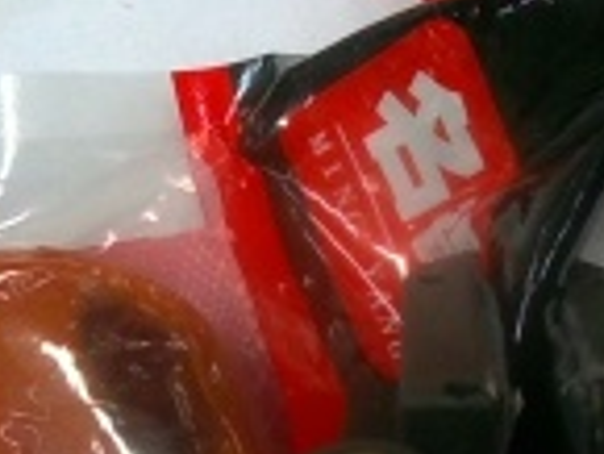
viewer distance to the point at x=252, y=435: 8.2 centimeters
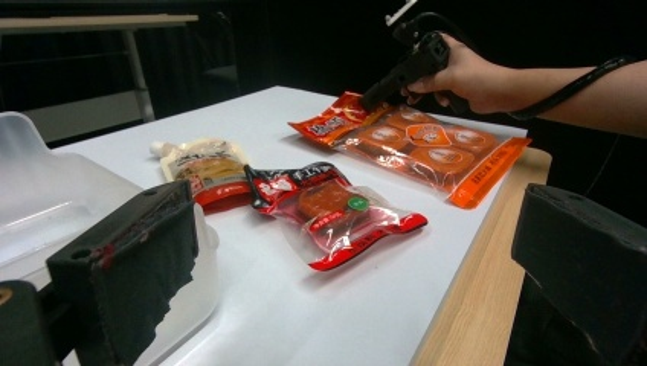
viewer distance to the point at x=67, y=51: 162.7 centimeters
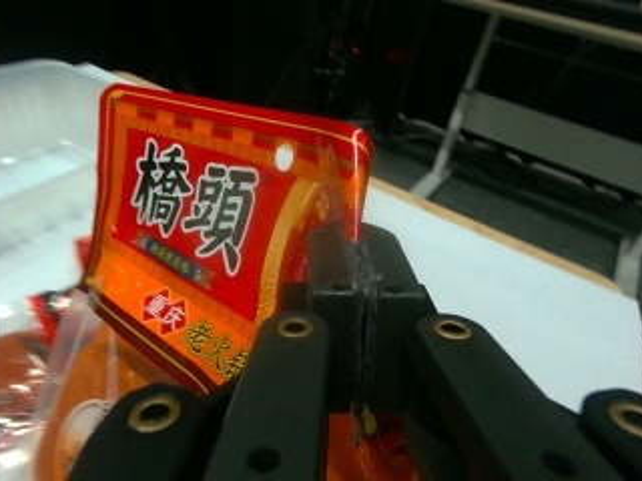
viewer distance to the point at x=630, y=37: 89.7 centimeters
